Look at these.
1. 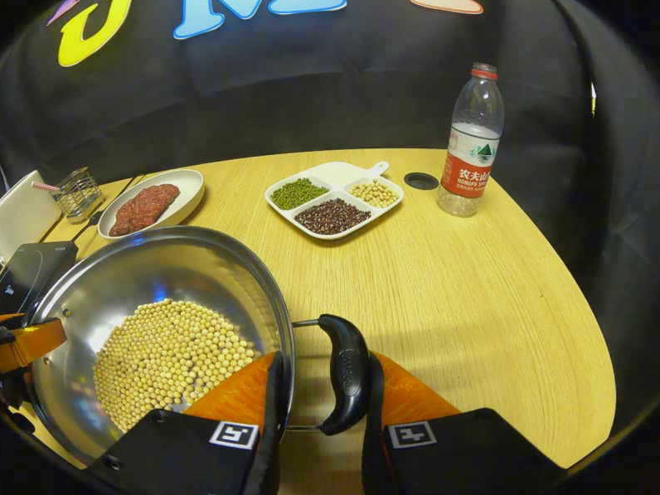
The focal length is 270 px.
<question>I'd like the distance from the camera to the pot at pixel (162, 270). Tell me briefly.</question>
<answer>I'd estimate 8.5 in.</answer>
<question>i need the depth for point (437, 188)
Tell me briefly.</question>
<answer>Somewhere near 14.7 in.</answer>
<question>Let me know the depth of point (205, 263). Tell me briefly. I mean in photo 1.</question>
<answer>Roughly 8.0 in from the viewpoint.</answer>
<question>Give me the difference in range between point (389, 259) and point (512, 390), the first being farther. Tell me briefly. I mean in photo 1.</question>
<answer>5.2 in, approximately.</answer>
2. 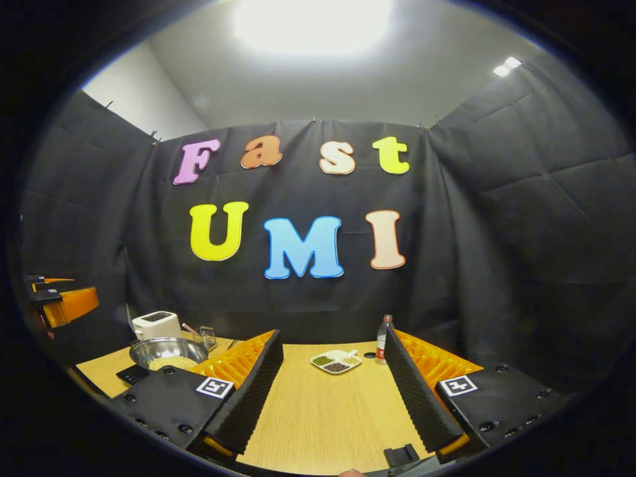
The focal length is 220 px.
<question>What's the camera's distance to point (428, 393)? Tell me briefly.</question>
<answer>Depth: 2.2 in.</answer>
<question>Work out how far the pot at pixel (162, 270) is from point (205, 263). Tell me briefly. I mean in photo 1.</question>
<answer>2.2 in or so.</answer>
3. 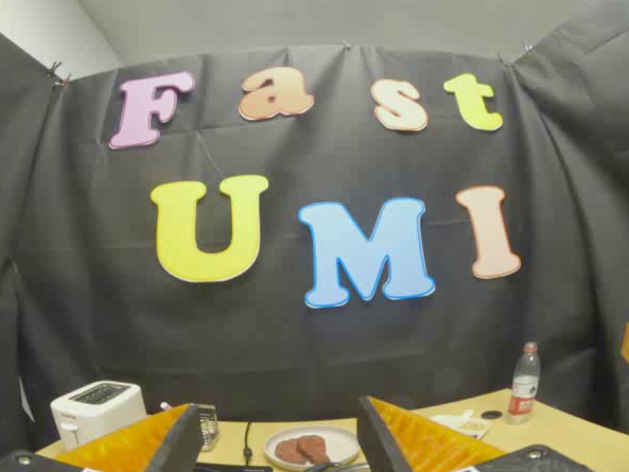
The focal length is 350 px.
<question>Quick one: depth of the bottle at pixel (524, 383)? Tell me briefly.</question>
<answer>Somewhere near 22.7 in.</answer>
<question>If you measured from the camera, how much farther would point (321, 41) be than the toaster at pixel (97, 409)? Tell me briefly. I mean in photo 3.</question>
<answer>About 69.5 in.</answer>
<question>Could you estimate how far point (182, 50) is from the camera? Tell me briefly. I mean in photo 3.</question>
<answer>87.1 in from the camera.</answer>
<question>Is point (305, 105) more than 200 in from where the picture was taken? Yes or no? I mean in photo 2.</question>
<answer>no</answer>
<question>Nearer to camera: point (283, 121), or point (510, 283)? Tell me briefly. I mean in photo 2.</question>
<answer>The nearer one is point (510, 283).</answer>
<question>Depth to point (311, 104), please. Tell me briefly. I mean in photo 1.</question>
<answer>It's roughly 18.1 in from the lens.</answer>
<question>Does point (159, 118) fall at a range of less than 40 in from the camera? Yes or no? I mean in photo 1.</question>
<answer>yes</answer>
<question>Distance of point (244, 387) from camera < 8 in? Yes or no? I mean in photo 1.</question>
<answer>yes</answer>
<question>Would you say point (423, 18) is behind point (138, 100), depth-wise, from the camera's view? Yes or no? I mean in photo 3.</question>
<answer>yes</answer>
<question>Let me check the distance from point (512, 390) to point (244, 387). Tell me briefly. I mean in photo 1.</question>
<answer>My estimate is 7.8 in.</answer>
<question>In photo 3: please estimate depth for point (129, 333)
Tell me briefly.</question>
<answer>Somewhere near 32.2 in.</answer>
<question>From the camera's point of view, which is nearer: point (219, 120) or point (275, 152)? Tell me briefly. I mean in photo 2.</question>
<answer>Point (275, 152) is nearer the lens.</answer>
